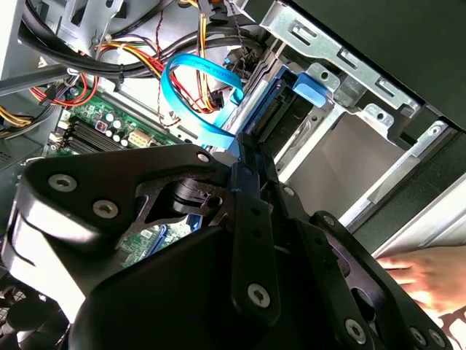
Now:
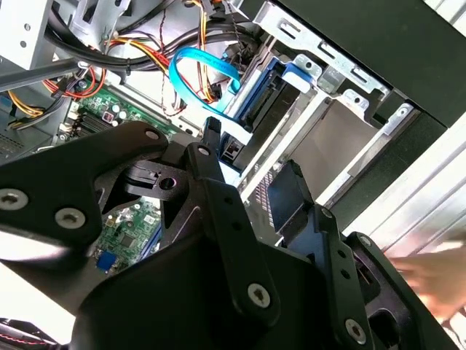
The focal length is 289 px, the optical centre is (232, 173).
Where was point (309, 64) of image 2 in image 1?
[325, 74]
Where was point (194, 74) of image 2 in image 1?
[193, 81]
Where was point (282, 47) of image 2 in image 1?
[291, 53]
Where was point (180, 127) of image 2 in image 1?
[178, 137]
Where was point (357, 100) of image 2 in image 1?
[380, 116]
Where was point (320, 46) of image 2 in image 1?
[340, 54]
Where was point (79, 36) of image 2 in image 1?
[68, 41]
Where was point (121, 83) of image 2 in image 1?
[115, 90]
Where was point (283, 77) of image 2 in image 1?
[294, 89]
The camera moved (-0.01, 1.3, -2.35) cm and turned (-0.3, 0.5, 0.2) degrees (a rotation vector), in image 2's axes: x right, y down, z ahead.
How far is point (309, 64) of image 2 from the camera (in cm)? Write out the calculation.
Match in image 1: (325, 74)
Lens distortion: small
Without the rotation = (325, 74) rotated by (0.3, -0.5, -0.2) degrees = (322, 72)
Parallax in x = 322 - 309 = 13 px
Pixels from centre = 322 - 232 = 90 px
Depth = (focal length × move right - pixels from centre × move ahead) / parallax = (289 × (-0.01) - 90 × (-2.35)) / 13 = (-2.89 - (-211.5)) / 13 = 208.61 / 13 = 16.0 cm
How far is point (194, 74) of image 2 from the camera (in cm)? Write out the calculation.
Match in image 1: (193, 81)
Lens distortion: small
Without the rotation = (193, 81) rotated by (0.3, -0.5, -0.2) degrees = (190, 79)
Parallax in y = 79 - 74 = 5 px, too small to triangulate
Depth by eye ≈ 30.8 cm
